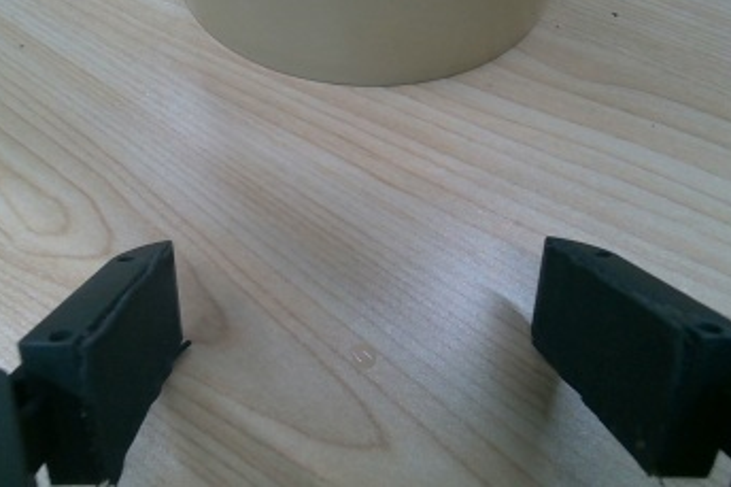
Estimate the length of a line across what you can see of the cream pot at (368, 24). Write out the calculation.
True size ≈ 10.1 cm
Opposite edges: (209, 31), (528, 31)
Apparent size = 528 - 209 = 319 px
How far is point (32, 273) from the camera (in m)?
0.11
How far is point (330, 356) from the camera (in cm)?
10.1
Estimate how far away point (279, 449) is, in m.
0.09
